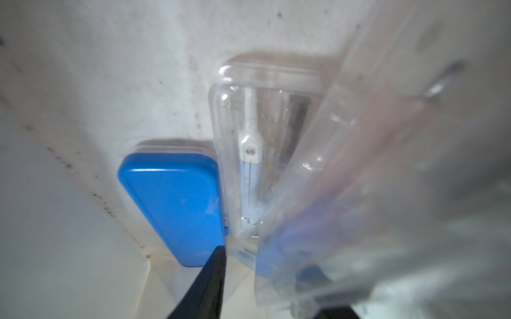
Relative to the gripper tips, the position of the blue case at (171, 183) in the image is higher.
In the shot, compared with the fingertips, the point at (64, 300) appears lower.
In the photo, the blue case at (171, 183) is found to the left of the gripper.
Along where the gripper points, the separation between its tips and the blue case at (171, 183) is 0.9 in.
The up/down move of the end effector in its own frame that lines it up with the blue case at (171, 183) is 1.2 in up.
